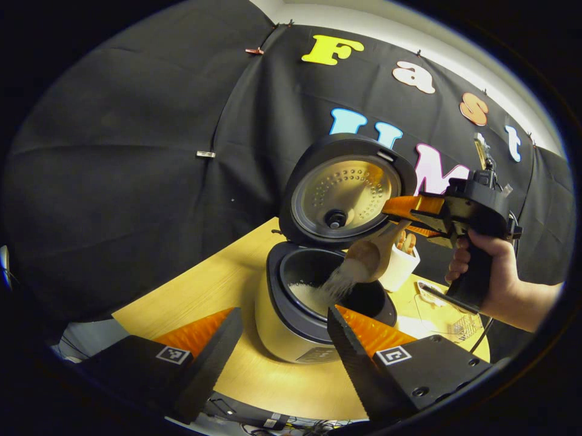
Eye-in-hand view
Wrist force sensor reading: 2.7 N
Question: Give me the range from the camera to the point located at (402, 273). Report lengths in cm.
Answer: 51.2 centimeters.

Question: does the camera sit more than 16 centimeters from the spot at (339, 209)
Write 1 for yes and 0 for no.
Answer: 1

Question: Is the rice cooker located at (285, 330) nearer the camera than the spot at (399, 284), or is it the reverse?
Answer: The rice cooker located at (285, 330).

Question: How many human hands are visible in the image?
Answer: One hand

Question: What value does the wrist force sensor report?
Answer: 2.7 N

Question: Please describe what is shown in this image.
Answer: A hand-held gripper with orange fingers tips a container to pour white grains into an open rice cooker on a light wooden table, in front of a black curtain decorated with colourful letters.

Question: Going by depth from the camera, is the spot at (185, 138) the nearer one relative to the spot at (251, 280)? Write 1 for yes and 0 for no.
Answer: 0

